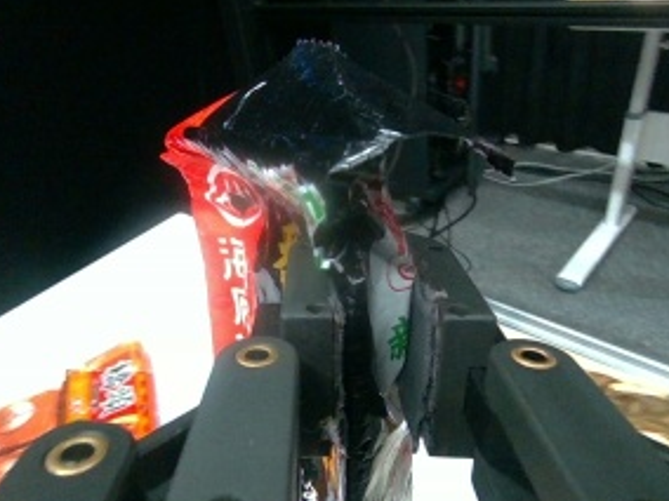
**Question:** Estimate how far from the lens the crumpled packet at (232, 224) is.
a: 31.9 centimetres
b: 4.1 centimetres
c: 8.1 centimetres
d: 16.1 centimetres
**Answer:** d

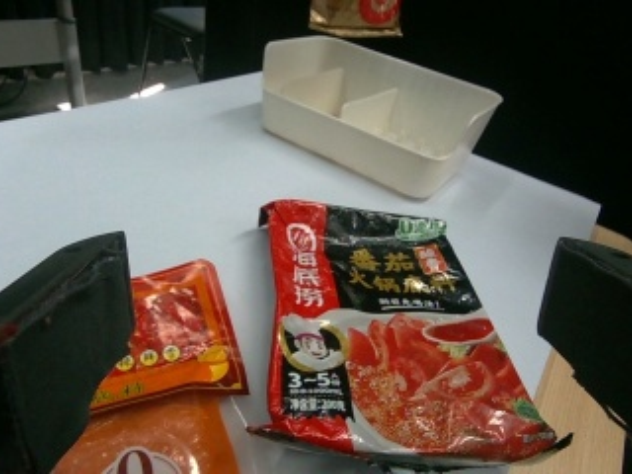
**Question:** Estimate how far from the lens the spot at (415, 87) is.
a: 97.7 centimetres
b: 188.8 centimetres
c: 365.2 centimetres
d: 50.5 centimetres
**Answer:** d

